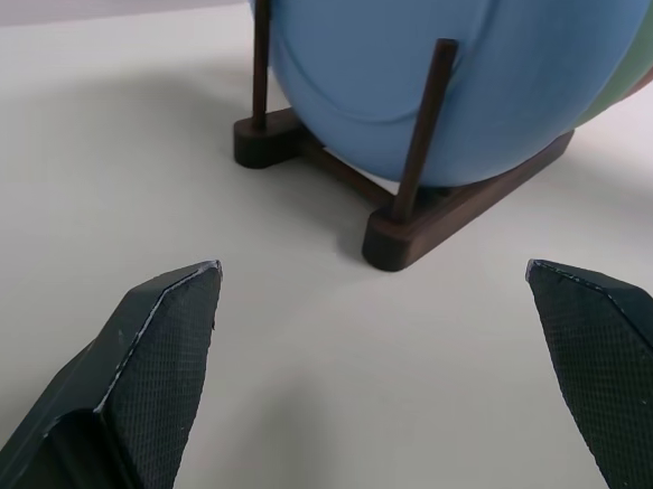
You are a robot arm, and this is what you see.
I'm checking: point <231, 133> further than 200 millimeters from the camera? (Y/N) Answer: Y
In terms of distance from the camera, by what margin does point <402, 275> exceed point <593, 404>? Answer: 127 millimeters
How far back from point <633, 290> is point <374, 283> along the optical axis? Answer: 123 millimeters
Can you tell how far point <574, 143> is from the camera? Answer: 343 millimeters
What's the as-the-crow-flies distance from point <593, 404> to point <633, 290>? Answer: 21 millimeters
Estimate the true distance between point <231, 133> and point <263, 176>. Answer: 50 millimeters
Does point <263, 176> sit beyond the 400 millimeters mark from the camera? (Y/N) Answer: N
